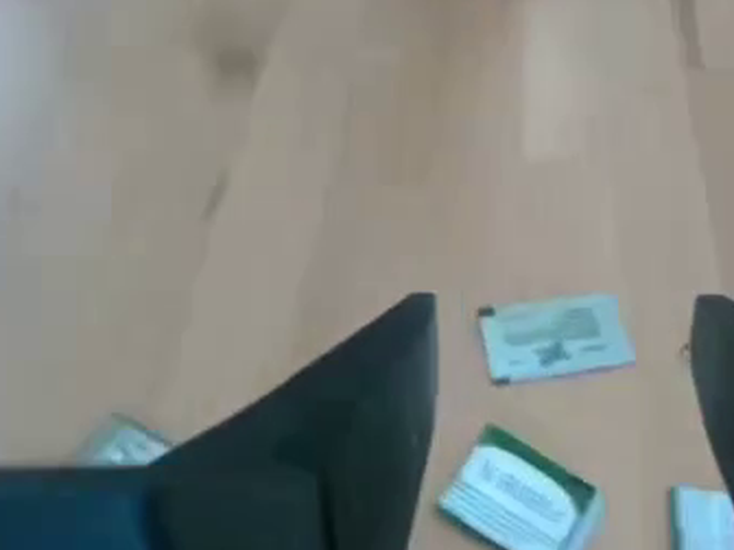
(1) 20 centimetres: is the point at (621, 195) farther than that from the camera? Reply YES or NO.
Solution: YES.
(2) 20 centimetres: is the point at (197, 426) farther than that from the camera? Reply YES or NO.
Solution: YES.
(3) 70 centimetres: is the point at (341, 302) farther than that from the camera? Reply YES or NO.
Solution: NO.
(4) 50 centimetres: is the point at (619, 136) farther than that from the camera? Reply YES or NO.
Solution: NO.
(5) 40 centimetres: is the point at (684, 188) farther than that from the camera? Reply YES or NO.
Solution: NO.
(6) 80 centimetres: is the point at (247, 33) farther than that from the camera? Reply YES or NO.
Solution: NO.
